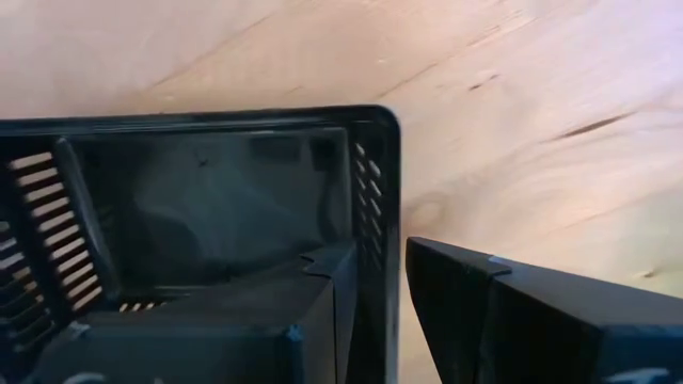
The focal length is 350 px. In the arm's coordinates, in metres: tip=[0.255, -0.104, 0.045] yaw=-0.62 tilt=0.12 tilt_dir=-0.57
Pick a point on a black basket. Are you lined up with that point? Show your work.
Black basket: pixel (312, 159)
Where the gripper would land: (352, 195)
Error right in the picture: about -0.017 m
Error up in the picture: about 0.017 m
Picture right, in the arm's axes = (cos(yaw), sin(yaw)) = (cos(-0.62), sin(-0.62)) = (0.814, -0.581)
Picture up, in the arm's axes = (-sin(yaw), cos(yaw)) = (0.581, 0.814)
Move = error right * picture right + error up * picture up = -0.017 * (0.814, -0.581) + 0.017 * (0.581, 0.814) = (-0.004, 0.024) m
Goal = tip + move = (0.255, -0.104) + (-0.004, 0.024) = (0.251, -0.080) m
Distance to move = sqrt((-0.004)^2 + 0.024^2) = 0.024 m
Lined up (within 0.02 m)? 0.024 >= 0.02, so no
